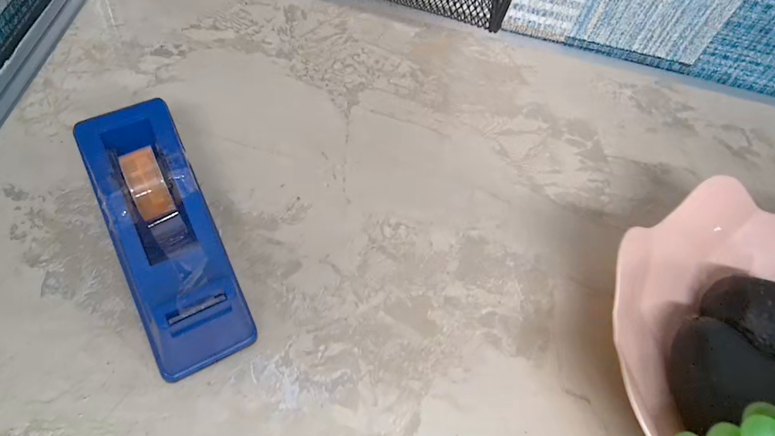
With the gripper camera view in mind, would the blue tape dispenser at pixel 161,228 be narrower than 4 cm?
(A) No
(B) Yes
A
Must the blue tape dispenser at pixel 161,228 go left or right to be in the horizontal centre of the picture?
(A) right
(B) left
A
